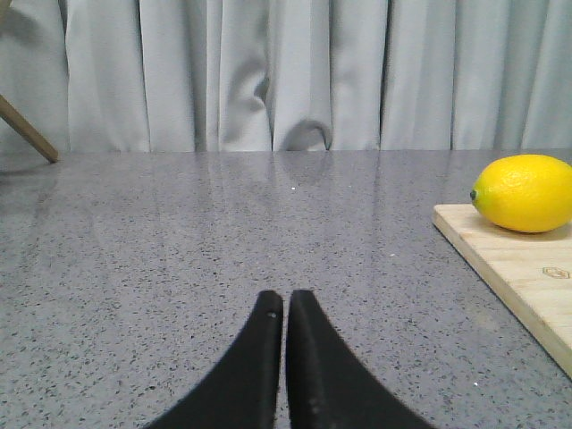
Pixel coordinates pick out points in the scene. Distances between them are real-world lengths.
pixel (470, 249) ↔ pixel (77, 213) distance: 15.3 inches.
range to pixel (470, 249): 13.9 inches.
larger camera distance pixel (458, 246) or pixel (77, 213): Pixel (77, 213).
pixel (53, 370) depth: 9.7 inches.
pixel (133, 252)-to-pixel (172, 125) depth gap: 13.2 inches.
camera range to pixel (401, 238): 16.0 inches.
